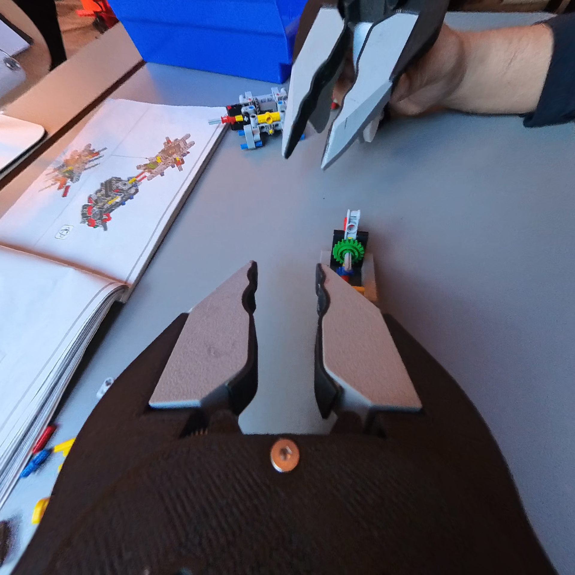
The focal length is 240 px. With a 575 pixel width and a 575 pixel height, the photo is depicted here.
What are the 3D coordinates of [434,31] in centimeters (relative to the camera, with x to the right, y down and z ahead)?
(8.9, -15.6, 14.7)

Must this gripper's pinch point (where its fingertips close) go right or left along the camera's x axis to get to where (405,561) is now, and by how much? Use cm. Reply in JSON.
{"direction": "right", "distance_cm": 1.9}

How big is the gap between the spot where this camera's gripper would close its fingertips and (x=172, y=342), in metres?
0.088

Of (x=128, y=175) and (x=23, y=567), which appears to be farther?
(x=128, y=175)

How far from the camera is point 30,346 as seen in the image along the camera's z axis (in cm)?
17.8

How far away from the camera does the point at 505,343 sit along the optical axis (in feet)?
0.521

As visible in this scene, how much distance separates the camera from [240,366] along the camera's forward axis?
7.3 centimetres

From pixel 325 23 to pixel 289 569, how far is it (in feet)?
0.869

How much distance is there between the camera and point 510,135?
9.46 inches

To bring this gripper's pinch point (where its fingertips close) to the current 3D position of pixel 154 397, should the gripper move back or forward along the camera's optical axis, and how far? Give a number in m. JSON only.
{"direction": "back", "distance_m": 0.088}

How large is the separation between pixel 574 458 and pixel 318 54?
0.291 m

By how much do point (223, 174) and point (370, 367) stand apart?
25.6cm

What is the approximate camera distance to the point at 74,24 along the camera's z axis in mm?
2353

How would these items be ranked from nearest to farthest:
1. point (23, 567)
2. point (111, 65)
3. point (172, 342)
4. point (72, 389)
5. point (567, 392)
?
point (23, 567), point (172, 342), point (567, 392), point (72, 389), point (111, 65)

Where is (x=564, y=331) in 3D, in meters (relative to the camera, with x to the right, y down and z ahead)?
(0.181, 0.029, 0.158)

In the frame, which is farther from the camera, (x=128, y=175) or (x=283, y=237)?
(x=128, y=175)

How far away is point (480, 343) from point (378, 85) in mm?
181

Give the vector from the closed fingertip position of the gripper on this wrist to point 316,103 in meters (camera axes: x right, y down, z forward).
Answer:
(0.022, -0.126, 0.032)

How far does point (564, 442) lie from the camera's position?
133 mm

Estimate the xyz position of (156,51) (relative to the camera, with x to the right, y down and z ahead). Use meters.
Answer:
(-0.202, -0.364, 0.372)

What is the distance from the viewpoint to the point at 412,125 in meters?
0.263

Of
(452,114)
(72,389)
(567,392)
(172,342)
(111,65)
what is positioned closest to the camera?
(172,342)

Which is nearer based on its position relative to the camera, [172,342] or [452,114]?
[172,342]

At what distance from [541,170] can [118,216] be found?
39.9 centimetres

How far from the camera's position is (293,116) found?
173 millimetres

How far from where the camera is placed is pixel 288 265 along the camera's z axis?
202mm

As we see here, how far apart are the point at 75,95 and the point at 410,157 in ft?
1.640
